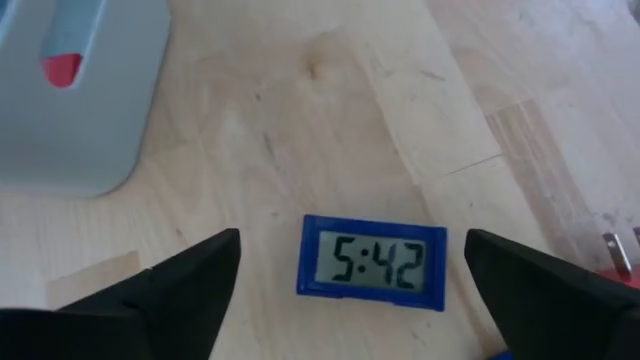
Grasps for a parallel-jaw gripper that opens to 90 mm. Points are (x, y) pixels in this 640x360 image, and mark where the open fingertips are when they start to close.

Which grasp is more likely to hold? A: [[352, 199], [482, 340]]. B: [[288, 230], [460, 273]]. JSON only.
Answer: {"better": "B", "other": "slips"}

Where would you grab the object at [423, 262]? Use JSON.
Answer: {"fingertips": [[365, 323], [374, 201]]}

